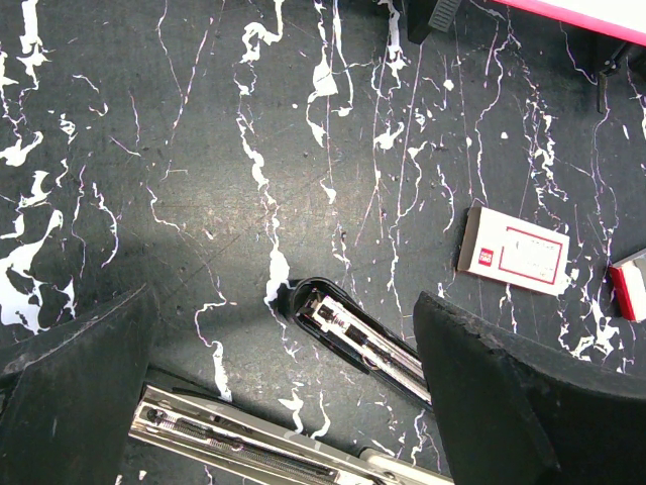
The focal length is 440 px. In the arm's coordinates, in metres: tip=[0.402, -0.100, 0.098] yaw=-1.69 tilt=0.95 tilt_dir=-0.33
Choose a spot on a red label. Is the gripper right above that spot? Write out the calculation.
Red label: at (485, 258)
Going straight down, the gripper lands at: (240, 286)
Gap right in the picture: about 0.141 m
Gap up in the picture: about 0.015 m
Picture right, in the arm's axes = (cos(yaw), sin(yaw)) = (cos(-1.69), sin(-1.69)) = (-0.119, -0.993)
Picture up, in the arm's axes = (-sin(yaw), cos(yaw)) = (0.993, -0.119)
Move = gap right * picture right + gap up * picture up = 0.141 * (-0.119, -0.993) + 0.015 * (0.993, -0.119) = (-0.002, -0.142) m
Target = tip + move = (0.402, -0.100) + (-0.002, -0.142) = (0.400, -0.242) m
Distance to move = sqrt((-0.002)^2 + (-0.142)^2) = 0.142 m
Lined up (within 0.02 m)? 0.142 >= 0.02, so no
